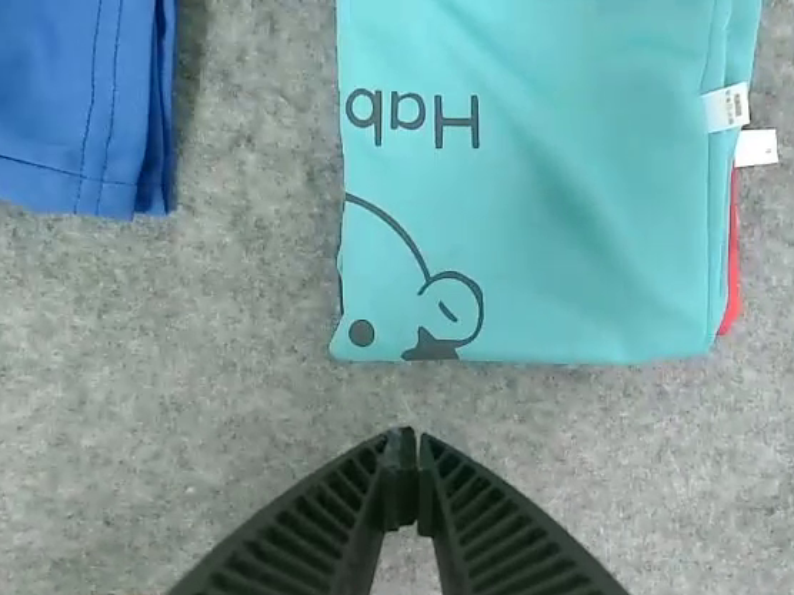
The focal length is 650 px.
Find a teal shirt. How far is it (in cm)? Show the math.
Position in the image: (546, 171)
Opposite edges: (344, 179), (736, 182)
Span in the image = sqrt((736 - 344)^2 + (182 - 179)^2) = 392 px
True span ≈ 14.0 cm
Depth = focal length * true span / span in the image = 650 * 14.0 / 392 = 23.2 cm
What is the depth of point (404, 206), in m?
0.234
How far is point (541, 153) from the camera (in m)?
0.232
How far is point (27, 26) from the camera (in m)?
0.227
